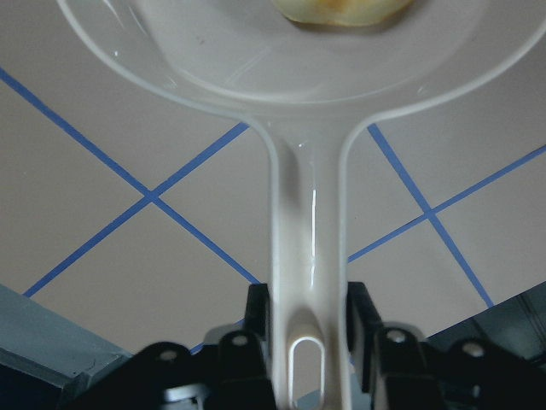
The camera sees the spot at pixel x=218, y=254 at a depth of 19.8 in.
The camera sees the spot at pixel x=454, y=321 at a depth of 24.9 in.
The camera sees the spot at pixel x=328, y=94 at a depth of 7.9 in.
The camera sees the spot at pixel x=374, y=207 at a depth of 19.1 in.
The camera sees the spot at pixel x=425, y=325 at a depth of 24.8 in.
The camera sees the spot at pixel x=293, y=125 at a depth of 6.1 in.
